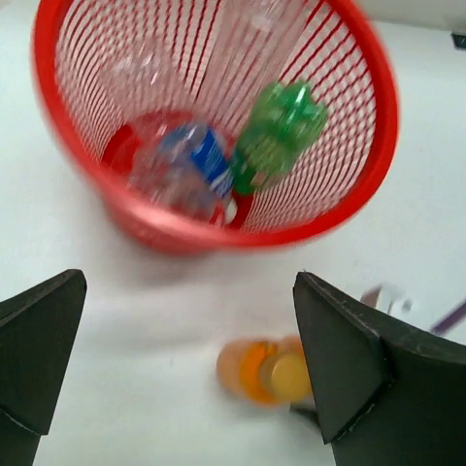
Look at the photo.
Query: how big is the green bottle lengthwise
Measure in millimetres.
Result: roughly 119 millimetres
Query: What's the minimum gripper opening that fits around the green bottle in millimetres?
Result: roughly 58 millimetres
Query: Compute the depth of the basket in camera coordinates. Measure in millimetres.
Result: roughly 234 millimetres
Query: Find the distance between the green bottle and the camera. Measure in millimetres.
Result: roughly 340 millimetres
